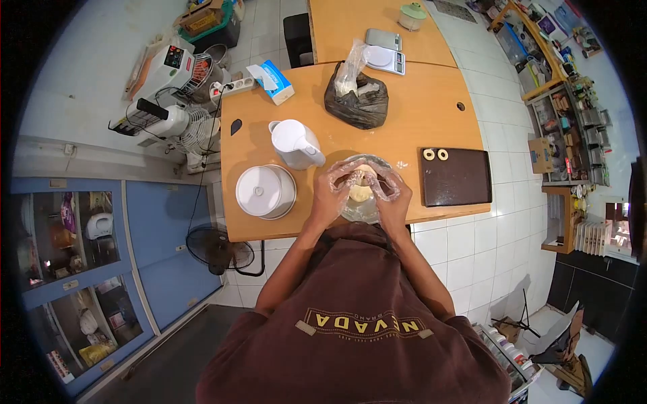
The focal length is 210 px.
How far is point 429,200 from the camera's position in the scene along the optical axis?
75.5 centimetres

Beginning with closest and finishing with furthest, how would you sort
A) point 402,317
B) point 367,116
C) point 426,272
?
point 402,317 < point 426,272 < point 367,116

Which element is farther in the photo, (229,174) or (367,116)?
(229,174)

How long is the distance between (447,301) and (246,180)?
2.236ft

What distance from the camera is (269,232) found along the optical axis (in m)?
0.809

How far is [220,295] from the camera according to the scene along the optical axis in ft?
4.902

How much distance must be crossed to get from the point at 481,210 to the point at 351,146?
64.7 cm

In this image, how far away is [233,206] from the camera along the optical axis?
0.777 metres

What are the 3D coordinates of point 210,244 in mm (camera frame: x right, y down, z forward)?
(-785, 236, 1225)

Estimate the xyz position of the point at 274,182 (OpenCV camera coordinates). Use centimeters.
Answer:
(-17.3, -9.0, 65.6)

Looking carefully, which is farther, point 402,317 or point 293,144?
point 293,144

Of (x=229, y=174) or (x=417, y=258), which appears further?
(x=229, y=174)

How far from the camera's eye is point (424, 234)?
1.489 m

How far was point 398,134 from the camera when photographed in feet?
2.490

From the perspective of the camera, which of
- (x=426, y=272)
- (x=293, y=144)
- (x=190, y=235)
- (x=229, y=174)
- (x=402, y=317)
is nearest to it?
(x=402, y=317)

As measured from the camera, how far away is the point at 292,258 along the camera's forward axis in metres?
0.407

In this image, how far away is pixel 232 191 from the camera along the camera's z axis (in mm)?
788

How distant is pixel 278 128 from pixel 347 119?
11.81 inches

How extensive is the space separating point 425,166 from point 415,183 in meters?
0.086

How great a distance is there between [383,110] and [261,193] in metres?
0.527

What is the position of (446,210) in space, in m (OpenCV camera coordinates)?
(0.482, 0.005, 0.746)

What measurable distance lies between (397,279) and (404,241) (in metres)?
0.078

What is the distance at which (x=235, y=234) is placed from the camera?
0.789 m
